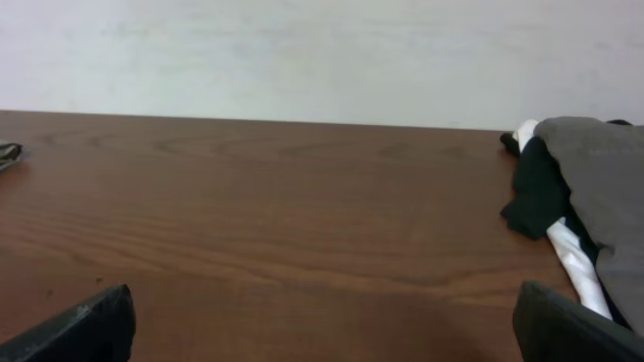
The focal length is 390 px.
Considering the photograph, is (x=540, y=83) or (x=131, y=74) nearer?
(x=540, y=83)

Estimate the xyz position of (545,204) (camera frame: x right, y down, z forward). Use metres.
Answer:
(0.223, 0.023, 0.385)

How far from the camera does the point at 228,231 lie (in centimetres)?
39.5

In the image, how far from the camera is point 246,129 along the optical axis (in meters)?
0.612

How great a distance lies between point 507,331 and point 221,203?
0.307 metres

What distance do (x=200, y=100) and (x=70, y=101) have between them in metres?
0.250

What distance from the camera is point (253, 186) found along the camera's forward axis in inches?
18.45

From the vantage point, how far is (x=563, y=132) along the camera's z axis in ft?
1.469

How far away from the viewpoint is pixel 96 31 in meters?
0.605

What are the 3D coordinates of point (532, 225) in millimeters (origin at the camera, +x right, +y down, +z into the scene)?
(205, 43, 376)

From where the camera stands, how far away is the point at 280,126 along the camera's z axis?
61.9 cm

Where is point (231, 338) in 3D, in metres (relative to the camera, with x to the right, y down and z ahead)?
(-0.066, 0.117, 0.287)

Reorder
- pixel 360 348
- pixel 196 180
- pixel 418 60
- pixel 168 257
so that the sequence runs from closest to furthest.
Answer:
pixel 360 348
pixel 168 257
pixel 196 180
pixel 418 60

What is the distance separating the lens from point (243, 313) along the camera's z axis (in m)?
0.307

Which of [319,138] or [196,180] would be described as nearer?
[196,180]

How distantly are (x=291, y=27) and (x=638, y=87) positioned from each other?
0.496 metres

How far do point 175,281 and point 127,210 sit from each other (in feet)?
0.461

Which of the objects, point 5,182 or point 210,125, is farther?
point 210,125

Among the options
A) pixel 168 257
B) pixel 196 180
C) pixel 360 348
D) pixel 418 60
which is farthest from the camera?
pixel 418 60

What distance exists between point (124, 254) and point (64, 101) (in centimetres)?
46.7

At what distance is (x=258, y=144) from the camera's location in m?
0.565

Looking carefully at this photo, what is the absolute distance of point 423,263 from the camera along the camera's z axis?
352mm

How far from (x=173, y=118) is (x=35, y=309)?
15.95 inches
